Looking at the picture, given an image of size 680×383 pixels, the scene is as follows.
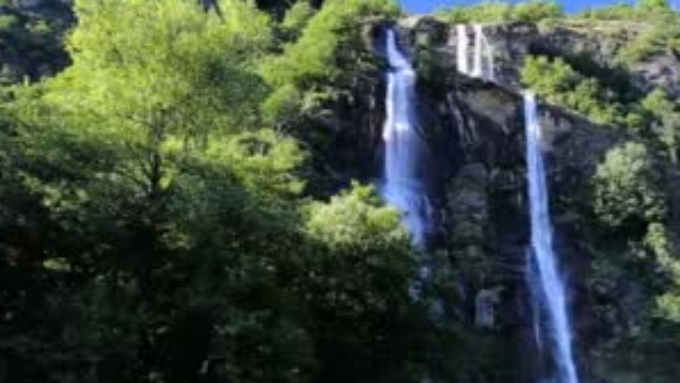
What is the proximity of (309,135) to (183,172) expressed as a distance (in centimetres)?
3519

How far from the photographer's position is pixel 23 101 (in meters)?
28.6

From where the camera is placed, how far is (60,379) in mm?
20347

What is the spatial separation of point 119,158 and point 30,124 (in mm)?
2642

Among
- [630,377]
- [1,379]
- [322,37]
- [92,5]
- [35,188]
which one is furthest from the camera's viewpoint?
[322,37]

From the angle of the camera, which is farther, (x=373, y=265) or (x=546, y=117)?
(x=546, y=117)

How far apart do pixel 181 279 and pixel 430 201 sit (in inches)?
1492

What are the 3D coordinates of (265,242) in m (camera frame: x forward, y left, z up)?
(26.42, 2.22, -1.60)

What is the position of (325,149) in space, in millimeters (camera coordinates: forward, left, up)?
(62401, 948, 3003)

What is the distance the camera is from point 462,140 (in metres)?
65.9

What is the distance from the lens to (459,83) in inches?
2700

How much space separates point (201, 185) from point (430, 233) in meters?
34.1

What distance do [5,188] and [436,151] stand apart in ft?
148

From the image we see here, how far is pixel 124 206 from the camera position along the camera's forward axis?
24754 mm

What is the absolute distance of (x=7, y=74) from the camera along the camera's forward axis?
73.0 meters

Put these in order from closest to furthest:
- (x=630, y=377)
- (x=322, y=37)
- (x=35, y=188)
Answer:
1. (x=35, y=188)
2. (x=630, y=377)
3. (x=322, y=37)

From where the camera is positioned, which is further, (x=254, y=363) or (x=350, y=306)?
(x=350, y=306)

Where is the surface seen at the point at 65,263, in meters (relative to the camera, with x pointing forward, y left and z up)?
(24.44, 7.51, -2.03)

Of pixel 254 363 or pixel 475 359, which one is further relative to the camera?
pixel 475 359

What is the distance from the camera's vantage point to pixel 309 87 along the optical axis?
65.4 m

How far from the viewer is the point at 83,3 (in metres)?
30.0

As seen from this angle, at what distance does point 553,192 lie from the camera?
218 feet

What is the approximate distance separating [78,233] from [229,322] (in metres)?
4.87
